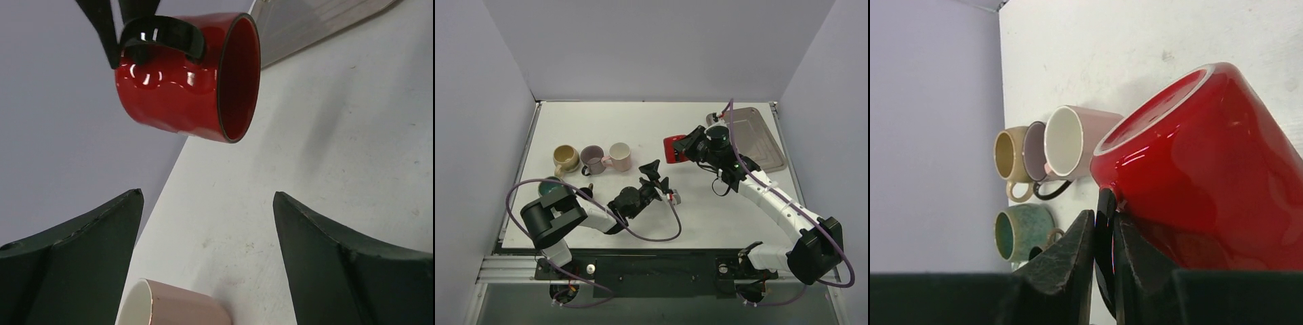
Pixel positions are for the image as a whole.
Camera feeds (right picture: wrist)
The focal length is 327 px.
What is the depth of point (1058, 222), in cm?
59.9
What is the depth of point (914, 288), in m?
0.033
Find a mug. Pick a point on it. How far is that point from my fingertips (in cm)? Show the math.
Where the fingertips would meet: pixel (1103, 217), depth: about 14.9 cm
Mug: pixel (1219, 186), depth: about 12.3 cm
Ahead = object depth - fingertip depth = 12.3 - 14.9 = -2.6 cm
Right of the fingertips: about 4.4 cm
Down from the fingertips: about -1.5 cm
Distance = sqrt(ahead^2 + right^2 + down^2) = sqrt((-2.6)^2 + 4.4^2 + (-1.5)^2) = 5.3 cm
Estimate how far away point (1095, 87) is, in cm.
50.5
